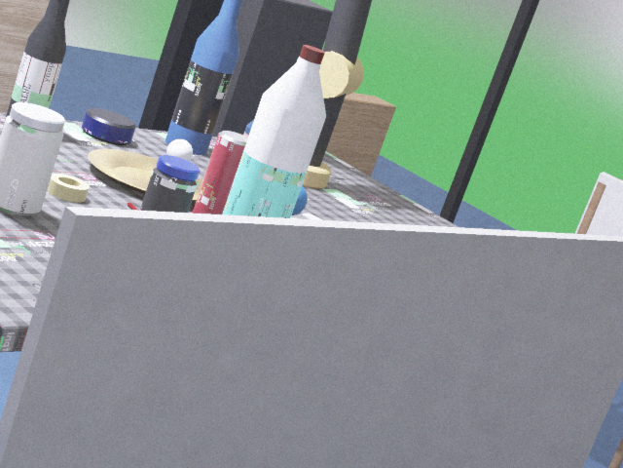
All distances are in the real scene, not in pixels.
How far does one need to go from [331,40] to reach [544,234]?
2.000ft

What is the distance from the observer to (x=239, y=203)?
175.6cm

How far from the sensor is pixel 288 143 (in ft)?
5.659

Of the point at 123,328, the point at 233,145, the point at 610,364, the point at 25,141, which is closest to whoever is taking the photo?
the point at 123,328

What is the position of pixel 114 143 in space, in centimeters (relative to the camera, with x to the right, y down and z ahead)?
(-32.2, -14.7, 218.5)

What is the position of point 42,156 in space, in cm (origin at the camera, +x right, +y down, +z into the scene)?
(-33.8, -9.7, 168.0)

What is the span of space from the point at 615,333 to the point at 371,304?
648mm

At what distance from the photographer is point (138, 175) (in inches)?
80.76

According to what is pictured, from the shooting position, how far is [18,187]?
168.4 cm

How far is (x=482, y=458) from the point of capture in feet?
6.658

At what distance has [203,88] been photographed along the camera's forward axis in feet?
7.438

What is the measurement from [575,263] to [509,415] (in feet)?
0.840

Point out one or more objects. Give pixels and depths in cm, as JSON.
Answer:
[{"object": "jar", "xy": [28, 157], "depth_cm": 167.3}, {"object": "bottle", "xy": [280, 142], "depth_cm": 172.4}]

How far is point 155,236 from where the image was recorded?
4.451 feet

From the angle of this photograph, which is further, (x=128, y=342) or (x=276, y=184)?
(x=276, y=184)

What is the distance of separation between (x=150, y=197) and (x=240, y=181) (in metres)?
0.123

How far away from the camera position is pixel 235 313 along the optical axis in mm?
1493

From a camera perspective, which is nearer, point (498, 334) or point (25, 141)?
point (25, 141)
